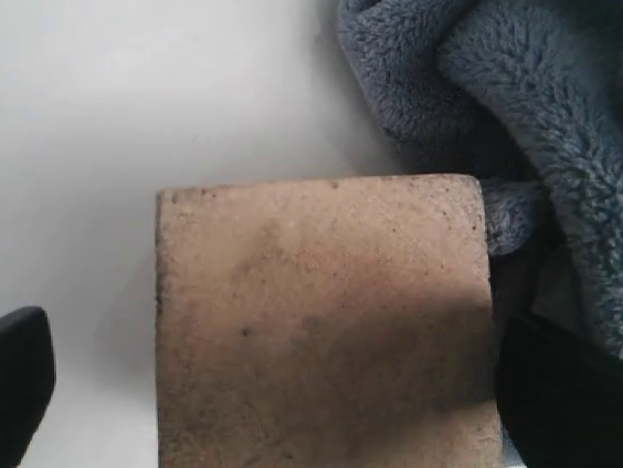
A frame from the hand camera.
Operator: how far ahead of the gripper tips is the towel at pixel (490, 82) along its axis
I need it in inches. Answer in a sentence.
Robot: That'd be 2.5 inches.
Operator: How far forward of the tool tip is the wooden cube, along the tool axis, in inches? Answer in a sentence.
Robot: That'd be 0.2 inches.
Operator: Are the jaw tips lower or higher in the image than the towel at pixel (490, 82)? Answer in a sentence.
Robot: The jaw tips are lower in the image.
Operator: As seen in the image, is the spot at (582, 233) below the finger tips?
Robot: No.
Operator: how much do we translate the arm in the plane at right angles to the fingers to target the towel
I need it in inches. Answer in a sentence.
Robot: I'd say 2.5 inches to the right and 2.2 inches up.
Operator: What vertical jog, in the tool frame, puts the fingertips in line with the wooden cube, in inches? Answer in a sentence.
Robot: It's 0.3 inches up.
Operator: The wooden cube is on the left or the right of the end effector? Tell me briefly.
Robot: Right!
